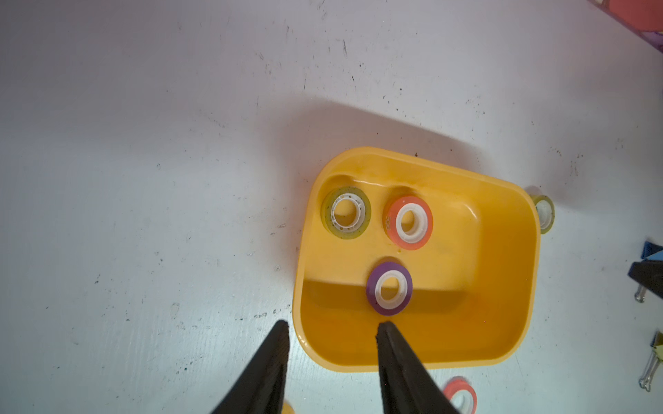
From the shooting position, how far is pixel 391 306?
0.25 m

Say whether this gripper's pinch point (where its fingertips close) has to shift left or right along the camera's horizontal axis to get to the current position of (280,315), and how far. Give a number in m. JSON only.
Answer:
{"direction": "left", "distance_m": 0.050}

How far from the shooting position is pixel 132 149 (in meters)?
0.19

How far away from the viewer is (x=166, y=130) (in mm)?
197

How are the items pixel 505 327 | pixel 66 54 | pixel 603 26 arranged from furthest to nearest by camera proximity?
pixel 603 26 > pixel 505 327 > pixel 66 54

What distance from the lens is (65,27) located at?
0.584 feet

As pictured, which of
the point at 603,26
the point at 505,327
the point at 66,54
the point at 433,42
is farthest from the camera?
the point at 603,26

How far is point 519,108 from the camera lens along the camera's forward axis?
1.021 feet

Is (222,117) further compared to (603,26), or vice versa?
(603,26)

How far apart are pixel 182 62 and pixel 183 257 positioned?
0.16 meters

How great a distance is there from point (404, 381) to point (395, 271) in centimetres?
19.6

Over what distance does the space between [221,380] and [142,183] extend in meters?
0.18

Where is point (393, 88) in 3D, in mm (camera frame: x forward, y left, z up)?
(257, -69, 120)

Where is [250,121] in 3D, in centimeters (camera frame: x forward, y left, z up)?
(21.6, 7.5, 7.2)

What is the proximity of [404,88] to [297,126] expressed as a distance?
0.13 m

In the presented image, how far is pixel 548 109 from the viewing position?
32.7 cm

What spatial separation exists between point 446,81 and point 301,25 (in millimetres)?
177

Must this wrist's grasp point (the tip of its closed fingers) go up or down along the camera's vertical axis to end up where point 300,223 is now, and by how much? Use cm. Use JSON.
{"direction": "up", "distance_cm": 3.3}

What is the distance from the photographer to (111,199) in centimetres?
18.7

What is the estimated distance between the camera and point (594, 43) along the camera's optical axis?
0.35 metres

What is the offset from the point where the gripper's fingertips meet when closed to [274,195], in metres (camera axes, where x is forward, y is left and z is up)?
(0.128, 0.055, 0.059)

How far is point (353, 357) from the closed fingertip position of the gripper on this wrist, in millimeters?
117

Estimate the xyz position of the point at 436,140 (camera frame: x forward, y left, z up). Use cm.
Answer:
(27.4, -12.5, 7.0)

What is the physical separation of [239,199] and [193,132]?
0.218ft

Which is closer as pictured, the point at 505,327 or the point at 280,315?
the point at 280,315

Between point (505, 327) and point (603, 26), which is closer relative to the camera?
point (505, 327)

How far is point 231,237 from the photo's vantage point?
213 mm
